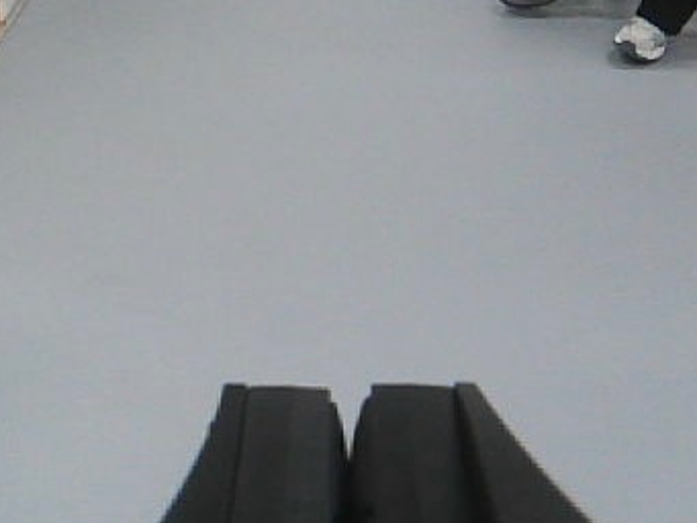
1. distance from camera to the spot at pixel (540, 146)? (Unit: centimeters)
Around 207.9 cm.
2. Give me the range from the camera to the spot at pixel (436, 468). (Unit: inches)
Around 4.9 in.
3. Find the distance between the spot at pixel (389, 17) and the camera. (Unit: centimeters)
Around 264.0 cm.
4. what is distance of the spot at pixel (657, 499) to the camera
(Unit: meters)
Around 1.321 m.
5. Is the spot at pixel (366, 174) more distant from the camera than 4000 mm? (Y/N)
N.
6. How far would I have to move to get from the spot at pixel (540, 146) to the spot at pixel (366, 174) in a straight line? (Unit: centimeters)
Around 38.3 cm.
